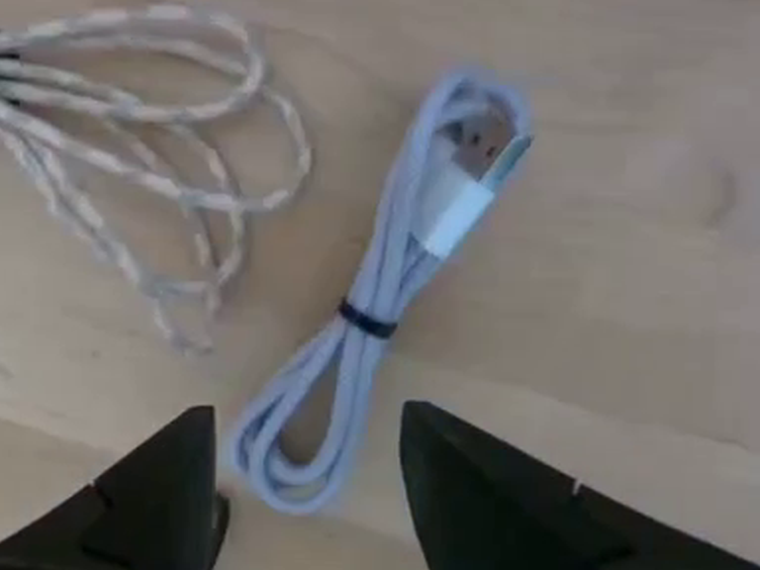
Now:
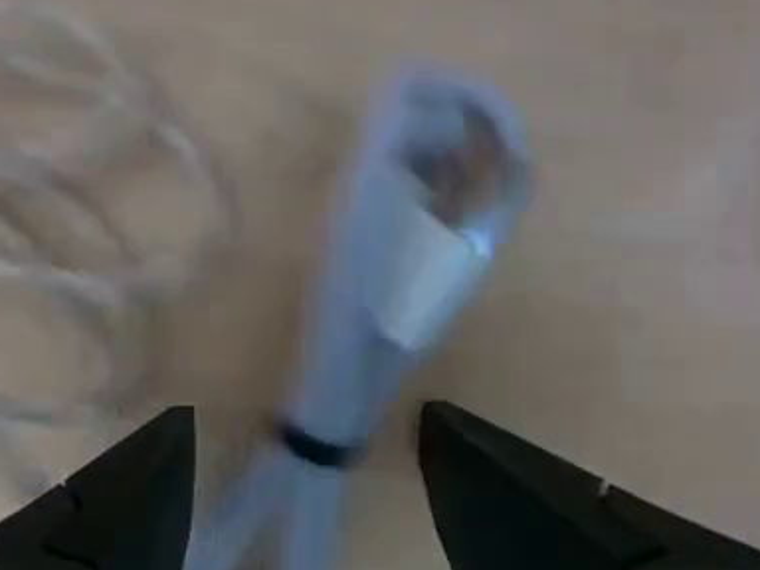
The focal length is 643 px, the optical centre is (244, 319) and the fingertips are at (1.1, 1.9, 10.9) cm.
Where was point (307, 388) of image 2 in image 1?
[363, 280]
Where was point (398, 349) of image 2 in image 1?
[432, 256]
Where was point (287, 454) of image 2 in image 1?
[346, 321]
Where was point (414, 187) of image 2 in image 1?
[450, 147]
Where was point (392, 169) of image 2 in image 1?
[436, 132]
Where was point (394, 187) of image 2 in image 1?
[437, 145]
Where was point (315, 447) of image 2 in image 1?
[364, 320]
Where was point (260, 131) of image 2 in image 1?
[343, 102]
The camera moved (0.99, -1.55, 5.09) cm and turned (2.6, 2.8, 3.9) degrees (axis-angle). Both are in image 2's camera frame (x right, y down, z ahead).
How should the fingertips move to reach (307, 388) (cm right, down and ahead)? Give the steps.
Match in image 1: (363, 280)
Lens distortion: small
Without the rotation = (363, 280) rotated by (-2.6, -2.8, -3.9) degrees = (329, 303)
Disparity in y = 303 - 388 = -85 px
Pixels from centre = 303 - 319 = -16 px
Depth = (focal length · move down - pixels from centre · move ahead) / disparity = (643 · (-1.55) - (-16) · 5.09) / (-85) = (-996.65 - (-81.44)) / (-85) = -915.21 / (-85) = 10.8 cm
Right of the camera = (x - centre x) · depth / focal length = (307 - 244) · 10.8 / 643 = 1.1 cm
Down from the camera = (y - centre y) · depth / focal length = (388 - 319) · 10.8 / 643 = 1.2 cm
From the fingertips = (right, down, depth) - fingertips = (1.1, 1.2, 10.8) - (1.1, 1.9, 10.9) = (0.0, -0.7, -0.1) cm
Would the fingertips close on that exact spot? yes
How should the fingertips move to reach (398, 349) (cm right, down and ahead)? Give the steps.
Match in image 1: (432, 256)
Lens distortion: small
Without the rotation = (432, 256) rotated by (-2.6, -2.8, -3.9) degrees = (394, 275)
Disparity in y = 275 - 349 = -74 px
Pixels from centre = 275 - 319 = -44 px
Depth = (focal length · move down - pixels from centre · move ahead) / disparity = (643 · (-1.55) - (-44) · 5.09) / (-74) = (-996.65 - (-223.96)) / (-74) = -772.69 / (-74) = 10.4 cm
Right of the camera = (x - centre x) · depth / focal length = (398 - 244) · 10.4 / 643 = 2.5 cm
Down from the camera = (y - centre y) · depth / focal length = (349 - 319) · 10.4 / 643 = 0.5 cm
From the fingertips = (right, down, depth) - fingertips = (2.5, 0.5, 10.4) - (1.1, 1.9, 10.9) = (1.4, -1.4, -0.5) cm
Would the fingertips close on that exact spot? maybe
